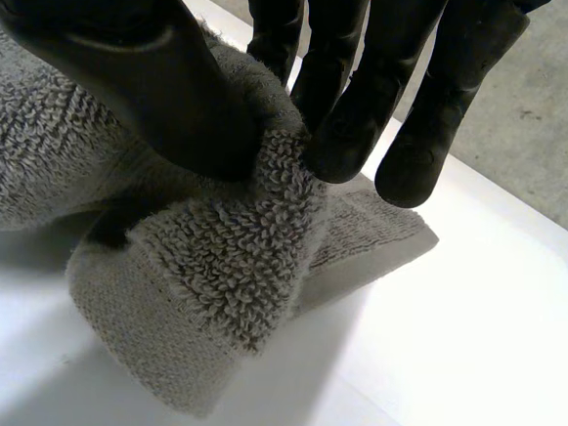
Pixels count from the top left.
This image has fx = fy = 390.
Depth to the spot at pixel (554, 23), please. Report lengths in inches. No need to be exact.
About 20 inches
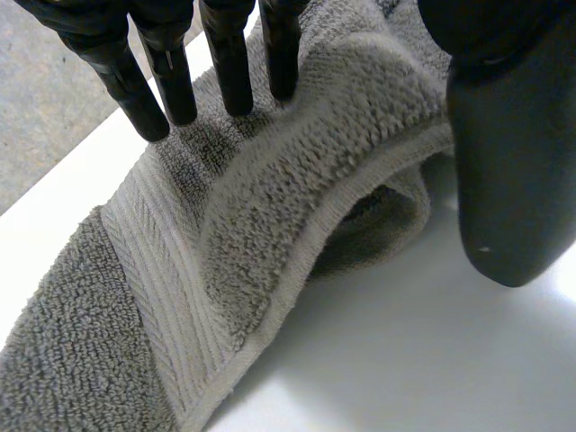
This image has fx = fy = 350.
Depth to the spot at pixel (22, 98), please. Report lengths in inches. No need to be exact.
About 21 inches
